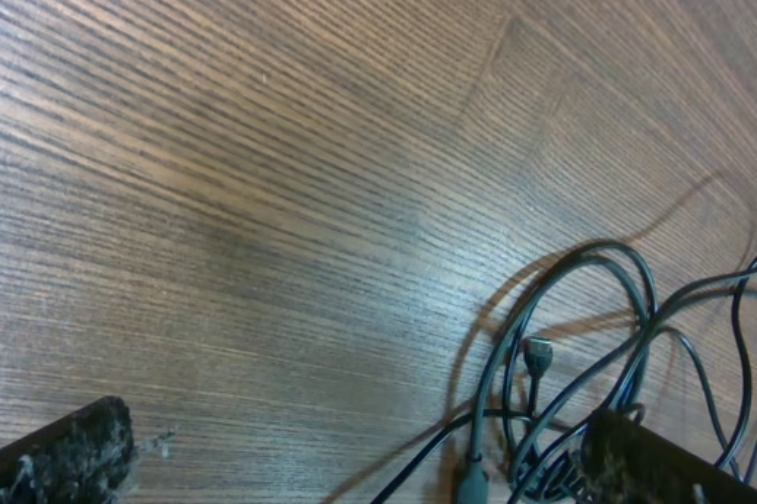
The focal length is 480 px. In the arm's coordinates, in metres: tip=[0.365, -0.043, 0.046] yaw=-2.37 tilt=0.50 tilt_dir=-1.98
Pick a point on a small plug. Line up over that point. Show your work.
Small plug: pixel (474, 484)
Where the gripper would land: (272, 320)
Offset right in the picture ≈ 0.088 m
Offset up in the picture ≈ -0.095 m
Picture right, in the arm's axes = (cos(yaw), sin(yaw)) = (cos(-2.37), sin(-2.37)) = (-0.717, -0.697)
Picture up, in the arm's axes = (-sin(yaw), cos(yaw)) = (0.697, -0.717)
Move = offset right * picture right + offset up * picture up = 0.088 * (-0.717, -0.697) + (-0.095) * (0.697, -0.717) = (-0.129, 0.007) m
Target = tip + move = (0.365, -0.043) + (-0.129, 0.007) = (0.236, -0.036) m
Length of the move = sqrt((-0.129)^2 + 0.007^2) = 0.129 m
Lined up already (within 0.02 m)? 0.129 >= 0.02, so no
